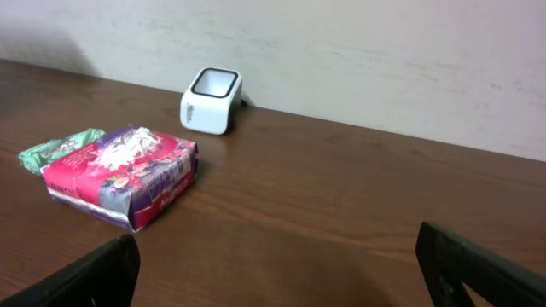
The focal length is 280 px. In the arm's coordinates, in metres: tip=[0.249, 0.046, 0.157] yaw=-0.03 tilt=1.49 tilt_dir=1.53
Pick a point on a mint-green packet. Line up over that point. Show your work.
Mint-green packet: at (38, 156)
Going straight down, the gripper lands: below the picture
Offset right in the picture ≈ -0.276 m
Offset up in the picture ≈ 0.225 m
Picture right, in the arm's axes = (cos(yaw), sin(yaw)) = (cos(-0.03), sin(-0.03)) = (1.000, -0.030)
Picture up, in the arm's axes = (-sin(yaw), cos(yaw)) = (0.030, 1.000)
Move = offset right × picture right + offset up × picture up = -0.276 × (1.000, -0.030) + 0.225 × (0.030, 1.000) = (-0.269, 0.233) m
Target = tip + move = (0.249, 0.046) + (-0.269, 0.233) = (-0.020, 0.279) m
Distance to move = √((-0.269)² + 0.233²) = 0.356 m
Lined up before the move (within 0.02 m)? 0.356 ≥ 0.02, so no
